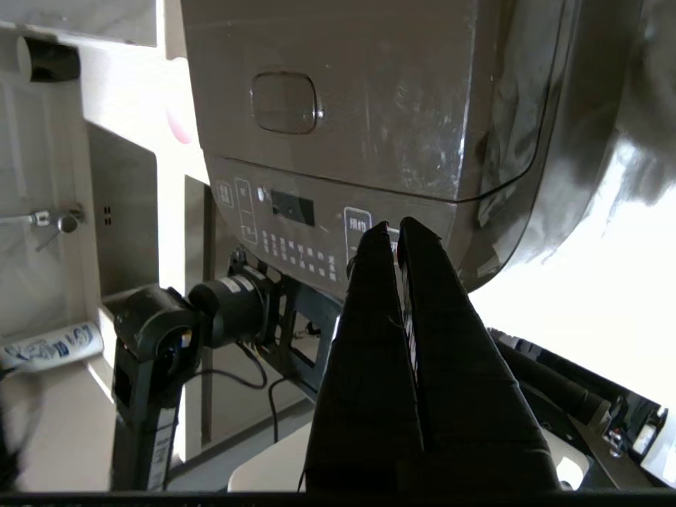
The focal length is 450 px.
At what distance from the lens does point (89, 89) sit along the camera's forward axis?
1010 millimetres

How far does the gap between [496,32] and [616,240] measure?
219mm

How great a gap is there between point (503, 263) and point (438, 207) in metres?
0.062

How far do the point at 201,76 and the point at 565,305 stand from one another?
33.4cm

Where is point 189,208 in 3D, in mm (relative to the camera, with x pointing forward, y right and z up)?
(831, -266, 82)

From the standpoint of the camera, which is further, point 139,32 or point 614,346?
point 139,32

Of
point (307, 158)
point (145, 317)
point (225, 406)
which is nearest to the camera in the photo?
point (307, 158)

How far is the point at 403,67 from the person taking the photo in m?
0.200

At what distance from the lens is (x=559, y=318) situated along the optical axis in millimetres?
369

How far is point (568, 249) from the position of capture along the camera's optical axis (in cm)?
34.7

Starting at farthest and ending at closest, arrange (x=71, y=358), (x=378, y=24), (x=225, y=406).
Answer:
(x=71, y=358), (x=225, y=406), (x=378, y=24)

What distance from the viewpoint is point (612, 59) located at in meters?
0.260

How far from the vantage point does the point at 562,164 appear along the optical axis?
24.8 centimetres

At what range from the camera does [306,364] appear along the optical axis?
23.11 inches

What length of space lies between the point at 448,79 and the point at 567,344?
281 millimetres

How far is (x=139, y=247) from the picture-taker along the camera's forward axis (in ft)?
4.555

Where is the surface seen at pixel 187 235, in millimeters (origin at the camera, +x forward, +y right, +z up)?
(854, -277, 33)

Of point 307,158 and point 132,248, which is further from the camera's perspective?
point 132,248

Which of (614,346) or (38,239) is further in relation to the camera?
(38,239)

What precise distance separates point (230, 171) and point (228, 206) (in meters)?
0.030

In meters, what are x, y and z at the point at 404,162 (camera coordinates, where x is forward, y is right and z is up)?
(0.215, 0.032, 0.044)

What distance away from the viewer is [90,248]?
1.293 metres

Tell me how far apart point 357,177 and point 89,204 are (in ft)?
3.983
